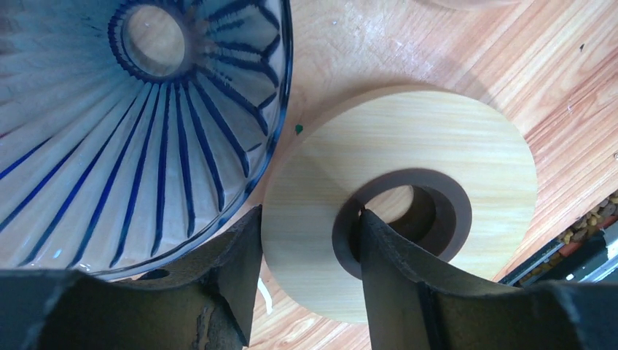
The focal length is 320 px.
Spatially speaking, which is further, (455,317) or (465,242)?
(465,242)

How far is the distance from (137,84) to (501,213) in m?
0.167

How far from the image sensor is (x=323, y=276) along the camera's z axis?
0.146 m

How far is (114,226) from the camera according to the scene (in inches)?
5.74

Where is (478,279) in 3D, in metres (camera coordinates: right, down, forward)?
(0.038, 0.024, 0.073)

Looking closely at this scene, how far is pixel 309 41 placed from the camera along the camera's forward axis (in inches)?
4.92

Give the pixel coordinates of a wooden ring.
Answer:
(437, 146)

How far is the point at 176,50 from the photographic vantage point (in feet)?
0.400

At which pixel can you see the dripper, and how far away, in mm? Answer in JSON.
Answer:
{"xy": [109, 146], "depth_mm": 134}

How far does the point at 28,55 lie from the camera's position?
11.8 cm

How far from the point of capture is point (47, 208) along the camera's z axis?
13.9 cm

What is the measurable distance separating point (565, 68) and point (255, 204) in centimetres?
15.4

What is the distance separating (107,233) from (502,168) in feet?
0.592

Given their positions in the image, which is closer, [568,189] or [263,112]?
[263,112]

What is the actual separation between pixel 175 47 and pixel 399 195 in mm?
118

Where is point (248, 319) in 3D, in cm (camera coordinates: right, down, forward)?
(-2.3, 5.0, 11.1)

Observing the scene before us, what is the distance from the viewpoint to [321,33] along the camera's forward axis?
0.124 meters

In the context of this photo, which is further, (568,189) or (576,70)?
(568,189)

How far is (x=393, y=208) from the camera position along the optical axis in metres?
0.161
